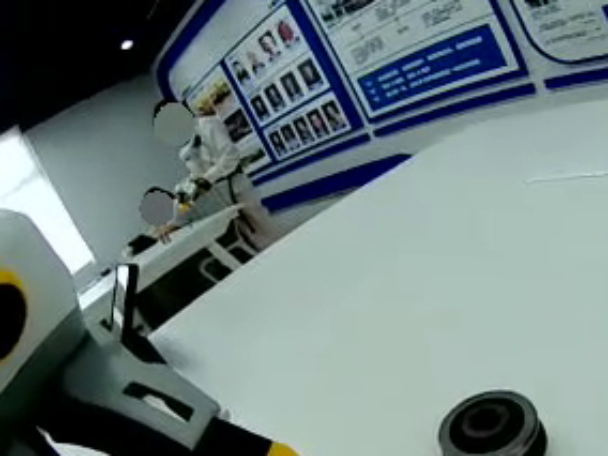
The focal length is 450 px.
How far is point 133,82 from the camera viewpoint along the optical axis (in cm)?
450.7

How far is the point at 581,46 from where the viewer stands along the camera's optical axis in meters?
1.731

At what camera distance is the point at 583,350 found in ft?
0.617

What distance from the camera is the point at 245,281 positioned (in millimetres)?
645

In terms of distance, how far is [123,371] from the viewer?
14.9cm

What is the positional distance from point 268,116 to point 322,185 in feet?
2.360

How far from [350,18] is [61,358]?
2842 millimetres

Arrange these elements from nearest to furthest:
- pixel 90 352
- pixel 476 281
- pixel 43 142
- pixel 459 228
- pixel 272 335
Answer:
pixel 90 352, pixel 476 281, pixel 272 335, pixel 459 228, pixel 43 142

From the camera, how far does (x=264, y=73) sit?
3393 millimetres

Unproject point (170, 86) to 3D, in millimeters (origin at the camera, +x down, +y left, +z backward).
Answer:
(-1524, 1362, -4421)

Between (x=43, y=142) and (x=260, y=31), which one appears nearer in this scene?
(x=260, y=31)

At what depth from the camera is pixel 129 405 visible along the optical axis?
0.138m

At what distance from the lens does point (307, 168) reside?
11.872 ft

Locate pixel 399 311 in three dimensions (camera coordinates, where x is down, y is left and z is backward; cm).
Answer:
(6.1, -7.1, -32.6)

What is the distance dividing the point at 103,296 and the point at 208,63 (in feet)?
8.752

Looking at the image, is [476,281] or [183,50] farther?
[183,50]

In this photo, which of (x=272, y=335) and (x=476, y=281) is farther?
(x=272, y=335)

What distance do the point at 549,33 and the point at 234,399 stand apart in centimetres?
222.0

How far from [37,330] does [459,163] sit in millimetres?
727

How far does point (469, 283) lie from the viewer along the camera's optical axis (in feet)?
1.035

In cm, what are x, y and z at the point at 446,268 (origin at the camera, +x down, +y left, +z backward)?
(3.1, -11.7, -36.1)

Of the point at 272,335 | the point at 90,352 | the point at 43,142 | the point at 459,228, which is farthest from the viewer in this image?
the point at 43,142

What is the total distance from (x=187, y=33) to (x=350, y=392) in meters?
4.162
